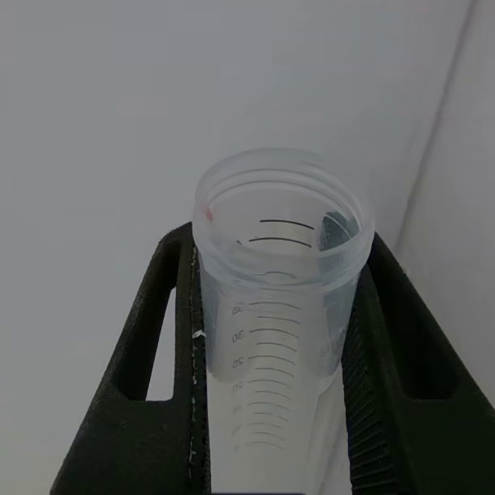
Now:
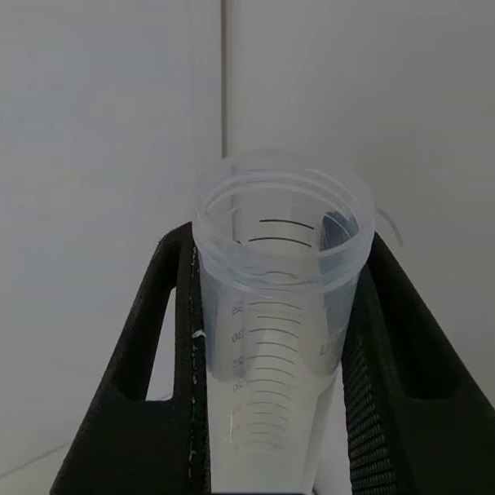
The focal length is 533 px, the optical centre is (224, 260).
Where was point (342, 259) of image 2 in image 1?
moved
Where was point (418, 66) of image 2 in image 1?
out of view
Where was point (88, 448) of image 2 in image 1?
on the gripper
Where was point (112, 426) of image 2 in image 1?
on the gripper
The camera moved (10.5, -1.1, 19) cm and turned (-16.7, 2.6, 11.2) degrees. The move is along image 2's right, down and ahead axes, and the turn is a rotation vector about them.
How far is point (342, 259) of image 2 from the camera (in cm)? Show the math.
Match in image 1: it moved, so can't triangulate
Depth by eye ≈ 13.4 cm
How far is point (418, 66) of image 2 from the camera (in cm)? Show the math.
Match in image 1: out of view, so can't triangulate
Depth by eye ≈ 15.2 cm
